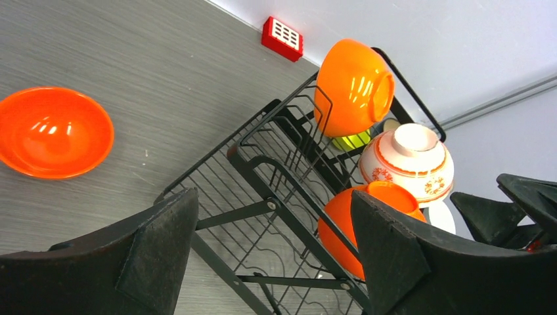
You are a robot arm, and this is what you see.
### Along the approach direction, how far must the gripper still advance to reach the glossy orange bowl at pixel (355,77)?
17.1cm

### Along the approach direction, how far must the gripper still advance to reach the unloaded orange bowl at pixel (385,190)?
6.6cm

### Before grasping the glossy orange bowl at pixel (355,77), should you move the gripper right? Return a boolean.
true

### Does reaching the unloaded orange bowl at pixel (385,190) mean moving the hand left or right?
right

